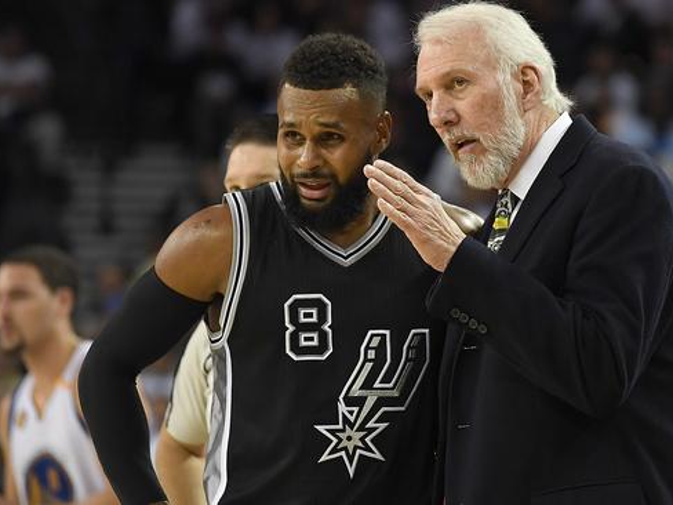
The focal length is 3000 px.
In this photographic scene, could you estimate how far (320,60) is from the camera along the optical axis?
7825mm

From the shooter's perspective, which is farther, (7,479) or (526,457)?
(7,479)

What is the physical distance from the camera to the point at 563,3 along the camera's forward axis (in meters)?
30.2

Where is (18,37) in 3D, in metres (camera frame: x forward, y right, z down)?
(30.92, -3.28, -2.21)

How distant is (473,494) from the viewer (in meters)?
7.08

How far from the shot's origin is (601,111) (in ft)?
86.9

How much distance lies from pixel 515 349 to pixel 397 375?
3.84 ft

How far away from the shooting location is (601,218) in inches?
272

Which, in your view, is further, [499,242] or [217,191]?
[217,191]

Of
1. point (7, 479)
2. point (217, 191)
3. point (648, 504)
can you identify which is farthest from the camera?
point (217, 191)

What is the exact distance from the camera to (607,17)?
2977 centimetres

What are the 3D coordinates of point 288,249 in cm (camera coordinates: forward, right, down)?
(788, -13, -1)

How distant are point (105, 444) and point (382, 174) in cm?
143

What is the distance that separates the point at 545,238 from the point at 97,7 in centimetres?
2612

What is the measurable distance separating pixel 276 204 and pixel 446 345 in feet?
2.16

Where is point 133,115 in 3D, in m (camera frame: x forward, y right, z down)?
(31.72, -2.15, -1.45)

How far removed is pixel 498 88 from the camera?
7.30 m

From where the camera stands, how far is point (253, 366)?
25.6 feet

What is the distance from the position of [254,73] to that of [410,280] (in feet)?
77.0

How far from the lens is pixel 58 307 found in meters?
12.9

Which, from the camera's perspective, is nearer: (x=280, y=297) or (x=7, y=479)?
(x=280, y=297)

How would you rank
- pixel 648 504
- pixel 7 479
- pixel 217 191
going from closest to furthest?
pixel 648 504 → pixel 7 479 → pixel 217 191

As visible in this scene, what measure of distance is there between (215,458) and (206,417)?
4.72 feet
